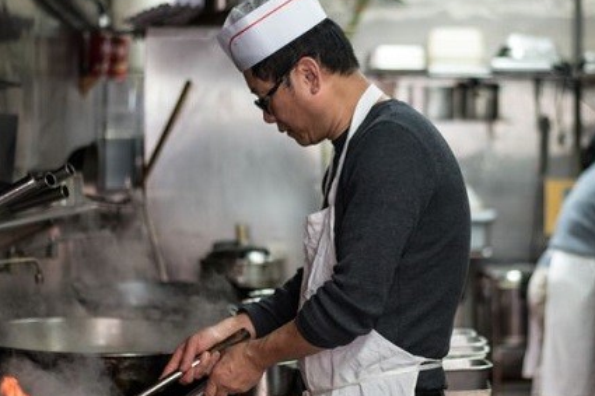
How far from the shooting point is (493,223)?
25.4 feet

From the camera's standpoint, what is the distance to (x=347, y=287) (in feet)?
7.82

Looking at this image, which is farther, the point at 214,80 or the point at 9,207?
the point at 214,80

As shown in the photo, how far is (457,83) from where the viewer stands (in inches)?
300

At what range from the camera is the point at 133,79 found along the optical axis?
6.74 meters

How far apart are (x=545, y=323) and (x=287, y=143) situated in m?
1.63

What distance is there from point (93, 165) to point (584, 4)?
383cm

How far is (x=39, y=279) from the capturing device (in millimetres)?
3634

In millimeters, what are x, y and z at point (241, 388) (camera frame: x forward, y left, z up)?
(2601, 121, -415)

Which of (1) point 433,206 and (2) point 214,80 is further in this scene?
(2) point 214,80

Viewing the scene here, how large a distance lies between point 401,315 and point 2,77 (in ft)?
7.75

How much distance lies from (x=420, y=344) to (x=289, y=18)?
2.49ft

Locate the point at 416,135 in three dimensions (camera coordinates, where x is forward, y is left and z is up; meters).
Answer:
(2.51, -0.25, 0.13)

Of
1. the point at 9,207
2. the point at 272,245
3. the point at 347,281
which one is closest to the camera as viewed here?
the point at 347,281

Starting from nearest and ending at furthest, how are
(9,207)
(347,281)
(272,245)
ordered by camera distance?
(347,281) → (9,207) → (272,245)

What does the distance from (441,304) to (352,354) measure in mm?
225

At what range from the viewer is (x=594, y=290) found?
228 inches

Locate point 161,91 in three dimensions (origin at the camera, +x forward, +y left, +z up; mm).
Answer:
(5645, 638, 501)

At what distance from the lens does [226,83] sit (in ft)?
18.5

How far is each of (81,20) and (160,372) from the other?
10.7 feet

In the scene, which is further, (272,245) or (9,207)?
(272,245)

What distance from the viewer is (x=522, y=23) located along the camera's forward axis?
7770 mm

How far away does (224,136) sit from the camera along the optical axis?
5653 mm
